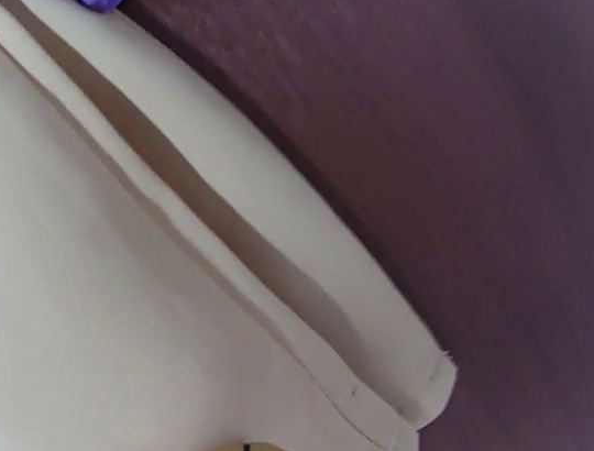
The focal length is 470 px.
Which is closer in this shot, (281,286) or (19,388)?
(19,388)

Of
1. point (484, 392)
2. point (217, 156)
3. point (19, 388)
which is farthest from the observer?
point (484, 392)

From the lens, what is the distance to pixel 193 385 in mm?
112

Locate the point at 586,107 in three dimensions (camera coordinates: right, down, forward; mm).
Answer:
(131, -51, 169)

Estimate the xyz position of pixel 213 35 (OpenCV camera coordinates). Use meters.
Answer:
(-0.023, -0.055, 0.125)

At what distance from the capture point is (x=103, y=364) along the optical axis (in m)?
0.10

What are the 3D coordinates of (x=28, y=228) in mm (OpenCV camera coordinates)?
(-66, 1, 100)

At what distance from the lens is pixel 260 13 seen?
0.13 m

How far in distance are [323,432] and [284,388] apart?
21mm

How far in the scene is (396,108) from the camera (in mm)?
144

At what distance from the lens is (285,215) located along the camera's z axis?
134 millimetres

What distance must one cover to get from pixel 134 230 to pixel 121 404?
46mm

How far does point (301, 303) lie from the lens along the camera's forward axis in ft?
0.45

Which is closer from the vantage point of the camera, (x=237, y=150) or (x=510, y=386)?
(x=237, y=150)

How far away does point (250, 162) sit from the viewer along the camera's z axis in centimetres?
12.9

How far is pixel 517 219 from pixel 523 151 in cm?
2.6

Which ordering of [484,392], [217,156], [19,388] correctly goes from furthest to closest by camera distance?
[484,392]
[217,156]
[19,388]

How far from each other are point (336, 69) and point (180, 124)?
0.167 feet

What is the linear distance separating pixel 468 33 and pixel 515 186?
5.9cm

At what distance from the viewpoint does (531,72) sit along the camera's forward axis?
15.7 cm

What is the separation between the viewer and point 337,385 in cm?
13.9

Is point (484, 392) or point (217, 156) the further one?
point (484, 392)

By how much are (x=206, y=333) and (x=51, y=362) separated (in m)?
0.04
